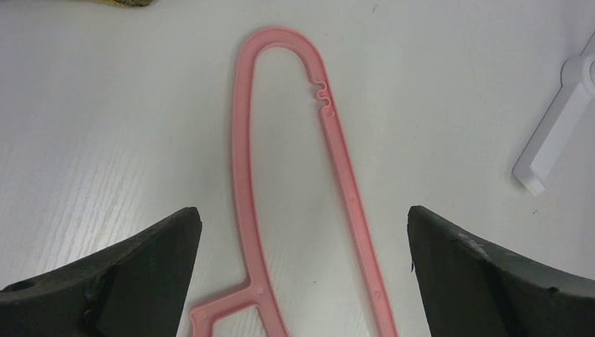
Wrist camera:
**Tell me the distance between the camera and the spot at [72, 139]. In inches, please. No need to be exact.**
It's roughly 10 in from the lens.

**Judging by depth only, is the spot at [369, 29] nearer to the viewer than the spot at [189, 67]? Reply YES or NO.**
NO

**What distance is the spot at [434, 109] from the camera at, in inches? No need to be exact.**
Approximately 15 in.

